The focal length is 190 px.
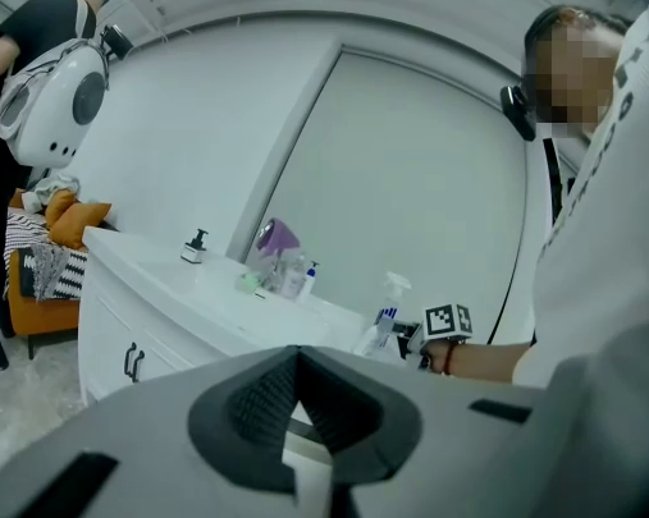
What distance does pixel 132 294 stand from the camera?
33.6 cm

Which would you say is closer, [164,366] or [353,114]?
[164,366]

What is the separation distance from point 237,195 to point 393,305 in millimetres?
812

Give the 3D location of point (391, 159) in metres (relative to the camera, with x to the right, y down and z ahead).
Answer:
(0.387, -0.562, 1.007)

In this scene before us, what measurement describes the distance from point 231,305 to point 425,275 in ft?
3.091

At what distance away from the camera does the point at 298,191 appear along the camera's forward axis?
1013 mm

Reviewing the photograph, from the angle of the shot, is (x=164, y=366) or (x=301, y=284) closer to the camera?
(x=164, y=366)

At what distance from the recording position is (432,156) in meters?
1.001

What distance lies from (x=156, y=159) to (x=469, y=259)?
198.0cm

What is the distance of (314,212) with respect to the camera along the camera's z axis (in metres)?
1.006

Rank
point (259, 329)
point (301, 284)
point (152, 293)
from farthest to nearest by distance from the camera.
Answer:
1. point (301, 284)
2. point (259, 329)
3. point (152, 293)

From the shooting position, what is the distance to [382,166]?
3.301ft

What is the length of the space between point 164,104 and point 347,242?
1.690 meters

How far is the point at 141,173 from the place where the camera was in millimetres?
874

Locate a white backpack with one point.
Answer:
(46,91)

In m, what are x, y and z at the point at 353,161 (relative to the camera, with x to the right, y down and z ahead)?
(0.173, -0.542, 1.011)

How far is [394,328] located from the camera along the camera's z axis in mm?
405

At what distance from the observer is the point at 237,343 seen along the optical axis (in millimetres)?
297
